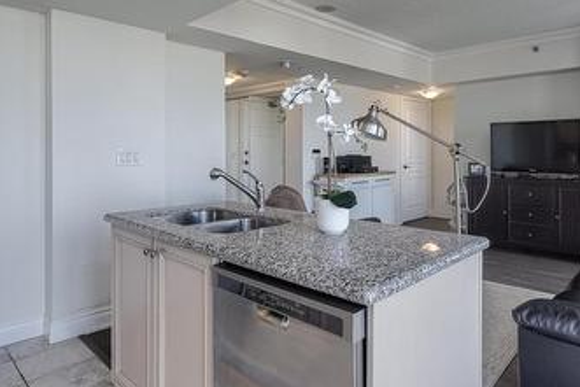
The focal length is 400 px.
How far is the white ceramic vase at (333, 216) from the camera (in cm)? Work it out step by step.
Edges: (329, 200), (329, 235)
Real span ≈ 14.1 cm
Span in the image = 235 - 200 = 35 px
Distance from the camera = focal length · real span / span in the image = 400 · 14.1 / 35 = 161.1 cm
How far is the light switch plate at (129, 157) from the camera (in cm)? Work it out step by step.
Edges: (114, 158), (141, 158)
Real span ≈ 19.5 cm
Span in the image = 141 - 114 = 27 px
Distance from the camera = focal length · real span / span in the image = 400 · 19.5 / 27 = 288.9 cm
